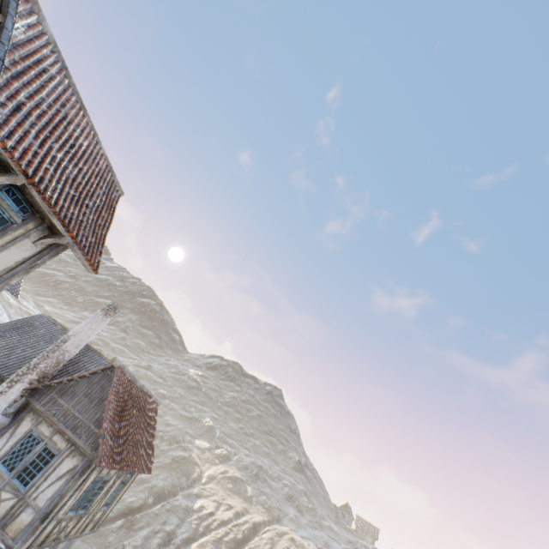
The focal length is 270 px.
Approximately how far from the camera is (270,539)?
38062 millimetres

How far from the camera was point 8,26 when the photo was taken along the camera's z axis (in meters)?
3.58

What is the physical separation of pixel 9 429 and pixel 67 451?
259 centimetres

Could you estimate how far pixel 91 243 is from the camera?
25.0ft

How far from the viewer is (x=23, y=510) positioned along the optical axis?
953cm

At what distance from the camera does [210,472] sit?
48406 millimetres

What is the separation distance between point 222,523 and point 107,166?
46.9m

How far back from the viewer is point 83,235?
285 inches

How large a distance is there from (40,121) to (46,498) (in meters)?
12.3

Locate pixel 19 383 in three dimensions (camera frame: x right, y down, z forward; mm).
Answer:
(-10553, 4487, 11352)

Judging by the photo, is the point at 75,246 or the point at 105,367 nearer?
the point at 75,246

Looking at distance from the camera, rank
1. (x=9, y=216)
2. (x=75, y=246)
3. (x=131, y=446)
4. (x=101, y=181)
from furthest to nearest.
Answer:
(x=131, y=446) > (x=101, y=181) > (x=75, y=246) > (x=9, y=216)

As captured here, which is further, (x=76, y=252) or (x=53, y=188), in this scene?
(x=76, y=252)

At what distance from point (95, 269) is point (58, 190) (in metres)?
2.21

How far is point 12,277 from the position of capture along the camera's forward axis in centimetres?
631

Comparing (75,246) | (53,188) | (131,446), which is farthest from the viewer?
(131,446)

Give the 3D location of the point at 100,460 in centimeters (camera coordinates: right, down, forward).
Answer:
(-643, 688, 1016)

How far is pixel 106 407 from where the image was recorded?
1131 centimetres

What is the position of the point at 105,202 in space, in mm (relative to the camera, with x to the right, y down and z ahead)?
(-5429, -2323, 8797)

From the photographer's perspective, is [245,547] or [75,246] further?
[245,547]

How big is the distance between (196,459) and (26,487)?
46568mm

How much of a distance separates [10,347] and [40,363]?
11.2 feet

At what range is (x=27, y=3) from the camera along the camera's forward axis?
6.07 metres
